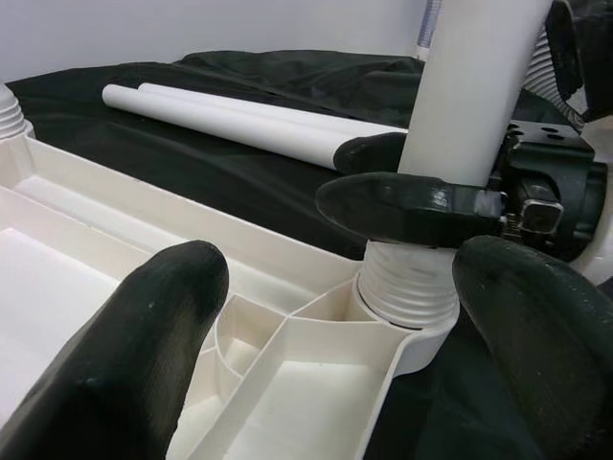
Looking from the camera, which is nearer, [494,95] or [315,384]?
[494,95]

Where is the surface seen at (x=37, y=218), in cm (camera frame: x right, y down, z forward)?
(-19.5, -0.8, 27.7)

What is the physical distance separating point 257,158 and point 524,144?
33.1cm

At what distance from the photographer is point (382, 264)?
0.192m

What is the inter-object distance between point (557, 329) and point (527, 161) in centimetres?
9.3

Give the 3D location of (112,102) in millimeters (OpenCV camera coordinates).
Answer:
(-270, -175, 529)

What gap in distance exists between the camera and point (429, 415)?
21.0 cm

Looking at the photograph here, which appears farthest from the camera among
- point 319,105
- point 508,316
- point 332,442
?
point 319,105

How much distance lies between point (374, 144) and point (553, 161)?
81 mm

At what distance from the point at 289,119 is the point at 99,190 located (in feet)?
0.705

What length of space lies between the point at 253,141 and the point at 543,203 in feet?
1.185

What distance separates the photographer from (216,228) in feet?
0.934

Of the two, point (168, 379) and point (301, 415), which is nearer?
point (168, 379)

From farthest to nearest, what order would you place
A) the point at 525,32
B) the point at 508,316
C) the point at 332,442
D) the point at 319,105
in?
the point at 319,105, the point at 332,442, the point at 525,32, the point at 508,316

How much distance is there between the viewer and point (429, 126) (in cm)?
15.0

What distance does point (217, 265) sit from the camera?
92 mm

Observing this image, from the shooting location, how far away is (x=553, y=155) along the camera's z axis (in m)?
0.138

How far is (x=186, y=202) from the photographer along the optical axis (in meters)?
0.288

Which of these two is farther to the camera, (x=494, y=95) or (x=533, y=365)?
(x=494, y=95)

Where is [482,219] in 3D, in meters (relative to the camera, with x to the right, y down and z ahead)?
(0.060, -0.003, 0.135)

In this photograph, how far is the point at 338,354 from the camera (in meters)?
0.213

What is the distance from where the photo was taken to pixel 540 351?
69 mm
